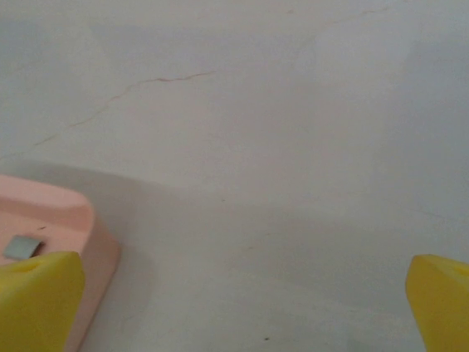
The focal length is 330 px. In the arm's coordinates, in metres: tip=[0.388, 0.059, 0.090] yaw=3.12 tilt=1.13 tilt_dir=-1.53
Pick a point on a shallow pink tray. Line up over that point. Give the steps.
Shallow pink tray: pixel (13, 206)
Going straight down, the gripper lands at: (264, 320)
Offset right in the picture ≈ -0.151 m
Offset up in the picture ≈ 0.063 m
Picture right, in the arm's axes = (cos(yaw), sin(yaw)) = (cos(3.12), sin(3.12)) = (-1.000, 0.022)
Picture up, in the arm's axes = (-sin(yaw), cos(yaw)) = (-0.022, -1.000)
Move = offset right · picture right + offset up · picture up = -0.151 · (-1.000, 0.022) + 0.063 · (-0.022, -1.000) = (0.150, -0.066) m
New position = tip + move = (0.388, 0.059) + (0.150, -0.066) = (0.538, -0.007) m
Distance to move = √(0.150² + (-0.066)²) = 0.164 m
Lined up already (within 0.02 m)? 0.164 ≥ 0.02, so no
